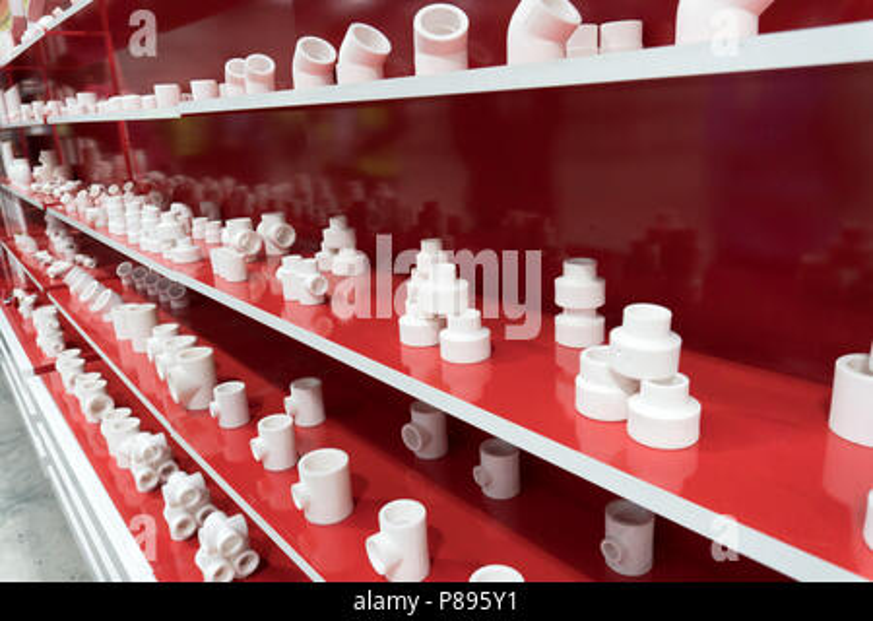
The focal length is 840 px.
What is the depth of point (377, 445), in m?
1.20
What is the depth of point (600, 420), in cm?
71.2
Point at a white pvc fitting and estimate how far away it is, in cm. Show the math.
Pixel: (400, 542)
Opposite edges: (398, 581), (402, 499)
Apparent size = sqrt((402 - 398)^2 + (581 - 499)^2) = 82 px
Real size: about 8.6 cm
Depth = focal length * real size / apparent size = 840 * 8.6 / 82 = 88.1 cm
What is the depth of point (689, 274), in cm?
85.4
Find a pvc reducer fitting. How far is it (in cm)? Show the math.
Pixel: (664, 414)
Opposite edges: (627, 406), (699, 422)
Apparent size = sqrt((699 - 627)^2 + (422 - 406)^2) = 74 px
Real size: about 5.8 cm
Depth = focal length * real size / apparent size = 840 * 5.8 / 74 = 65.8 cm
